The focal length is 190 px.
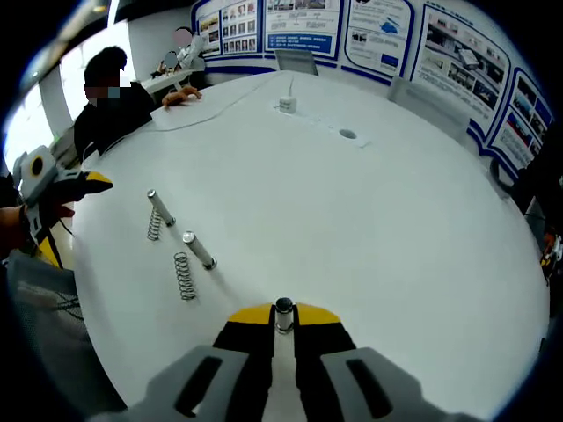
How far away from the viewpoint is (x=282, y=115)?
406mm

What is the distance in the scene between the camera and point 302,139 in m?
0.34

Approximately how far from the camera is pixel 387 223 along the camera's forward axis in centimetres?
22.5

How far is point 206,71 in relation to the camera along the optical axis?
2891 millimetres

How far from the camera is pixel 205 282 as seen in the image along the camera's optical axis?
173 millimetres

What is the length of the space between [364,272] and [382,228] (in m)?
0.07

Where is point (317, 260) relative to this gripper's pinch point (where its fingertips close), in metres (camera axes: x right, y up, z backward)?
(0.030, 0.016, -0.067)

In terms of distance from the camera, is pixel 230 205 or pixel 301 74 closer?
pixel 230 205

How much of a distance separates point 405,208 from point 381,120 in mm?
368

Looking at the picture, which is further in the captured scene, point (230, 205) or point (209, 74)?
point (209, 74)

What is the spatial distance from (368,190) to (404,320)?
0.624 ft

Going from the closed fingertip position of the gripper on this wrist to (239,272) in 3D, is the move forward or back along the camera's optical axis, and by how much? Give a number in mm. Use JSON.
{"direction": "forward", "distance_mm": 57}

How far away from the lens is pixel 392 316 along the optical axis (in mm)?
153

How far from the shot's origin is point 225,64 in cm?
248.7

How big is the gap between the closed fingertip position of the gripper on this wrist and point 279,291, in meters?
0.05

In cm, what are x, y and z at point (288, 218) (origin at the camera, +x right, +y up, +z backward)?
(0.4, -0.1, -22.4)

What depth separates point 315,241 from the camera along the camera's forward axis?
207mm

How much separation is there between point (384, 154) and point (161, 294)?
1.440 ft

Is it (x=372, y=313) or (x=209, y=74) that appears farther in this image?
(x=209, y=74)

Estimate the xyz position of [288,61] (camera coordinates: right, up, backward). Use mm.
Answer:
(32, 1234, -1089)

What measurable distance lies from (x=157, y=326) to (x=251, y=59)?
335.3cm

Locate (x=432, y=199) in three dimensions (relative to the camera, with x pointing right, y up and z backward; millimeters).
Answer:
(271, 34, -261)

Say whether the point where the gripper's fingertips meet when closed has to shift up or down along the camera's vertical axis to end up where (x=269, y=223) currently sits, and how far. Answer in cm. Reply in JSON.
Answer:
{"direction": "up", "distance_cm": 5.4}

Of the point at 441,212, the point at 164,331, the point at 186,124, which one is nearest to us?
the point at 164,331

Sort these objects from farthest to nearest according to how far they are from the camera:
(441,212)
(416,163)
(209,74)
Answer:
(209,74) > (416,163) > (441,212)

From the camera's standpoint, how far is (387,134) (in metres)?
0.39

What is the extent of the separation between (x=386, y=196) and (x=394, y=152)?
0.16 m
